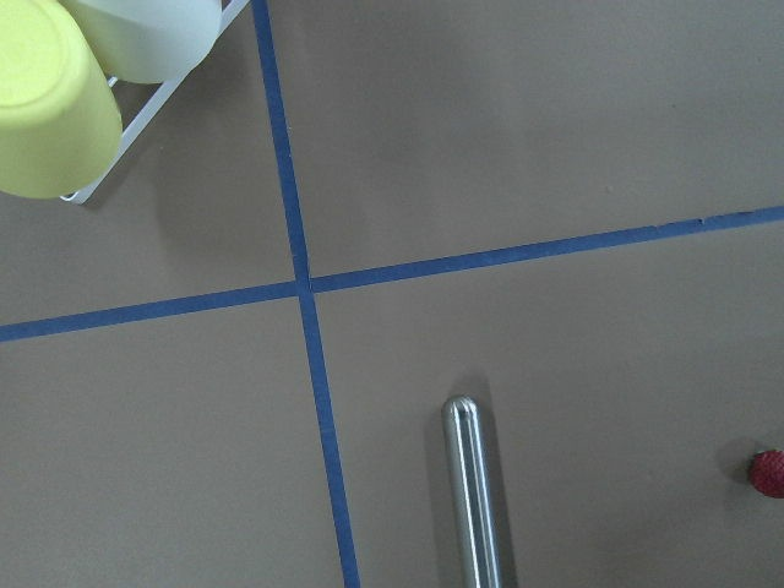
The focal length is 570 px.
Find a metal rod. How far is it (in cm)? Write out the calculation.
Position in the image: (461, 410)
Edge pixels: (454, 495), (489, 490)
Apparent size = sqrt((489 - 454)^2 + (495 - 490)^2) = 35 px
Real size ≈ 2.2 cm
Distance = focal length * real size / apparent size = 570 * 2.2 / 35 = 35.8 cm
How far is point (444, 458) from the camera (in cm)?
36.9
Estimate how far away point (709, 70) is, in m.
0.378
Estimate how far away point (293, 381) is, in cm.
36.2
